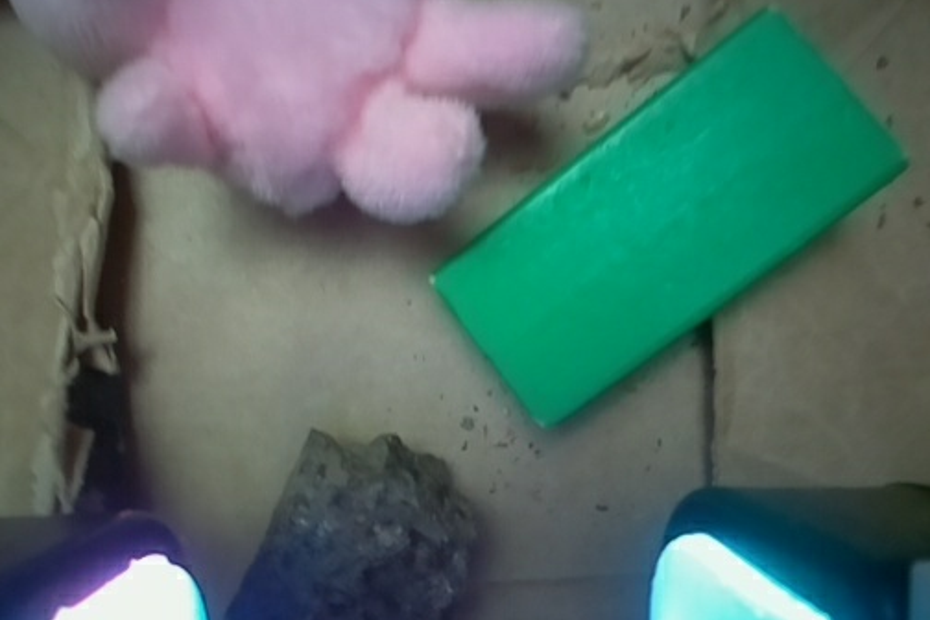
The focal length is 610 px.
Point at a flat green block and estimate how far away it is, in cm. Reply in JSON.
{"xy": [670, 238], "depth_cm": 8.2}
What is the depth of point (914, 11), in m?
0.091
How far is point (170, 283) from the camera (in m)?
0.106
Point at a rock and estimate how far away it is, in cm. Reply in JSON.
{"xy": [360, 567], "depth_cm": 8.4}
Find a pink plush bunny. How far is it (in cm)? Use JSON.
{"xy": [281, 32], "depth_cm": 7.3}
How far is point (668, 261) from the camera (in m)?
0.082
